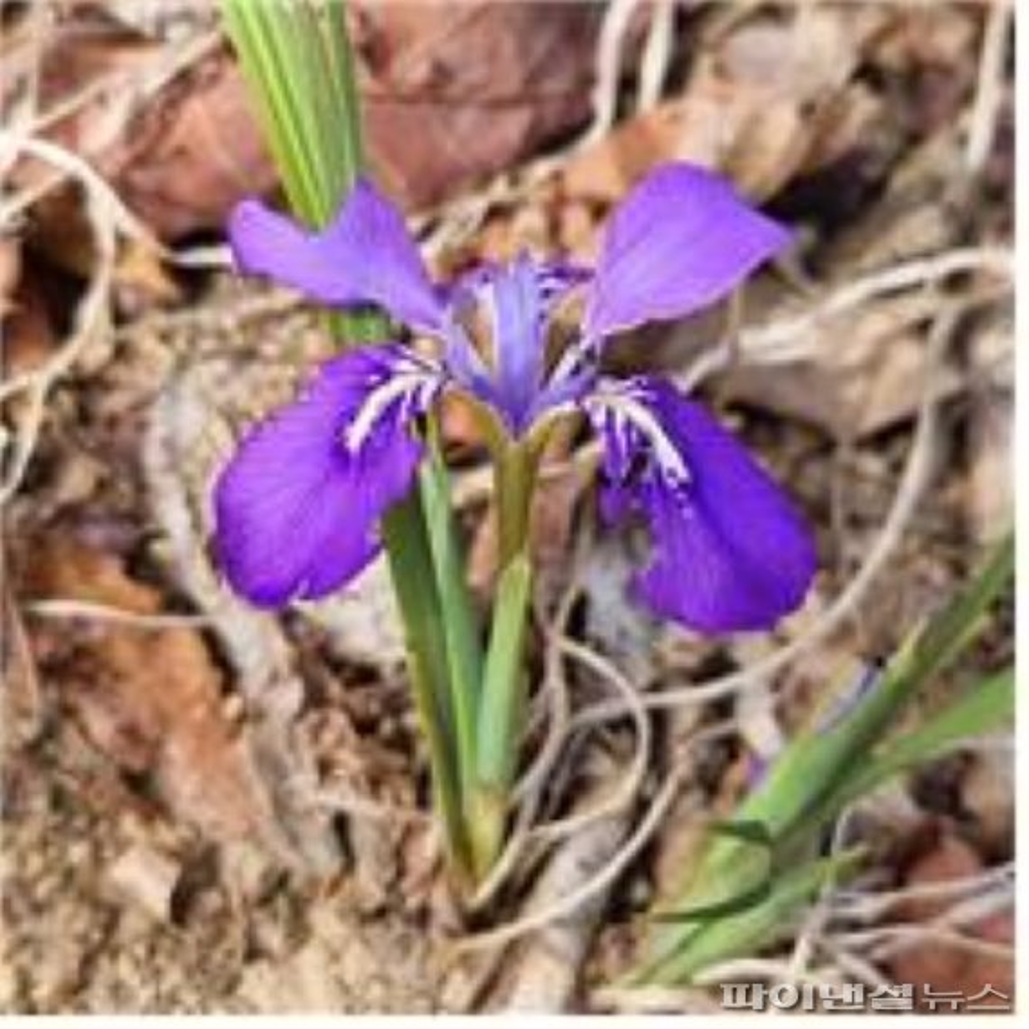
<question>How broad is the green blade of grass at (838, 759), in millimetres? Leave out the unit.</question>
<answer>5</answer>
<question>For a two-finger grasp, how wide is the flower stem at (502, 658), in millimetres? Leave out the unit.</question>
<answer>3</answer>
<question>What's the distance to the green leaf at (454, 614) from the camera position, in millimetres? Leave out the unit.</question>
<answer>267</answer>
<question>I'm trying to tell which is farther from the camera, the purple iris flower or the thin white root at (854, 587).</question>
<answer>thin white root</answer>
<question>Can you measure the thin white root at (854, 587) to the green leaf at (454, 614), in millimetres? Leave out the unit.</question>
<answer>48</answer>
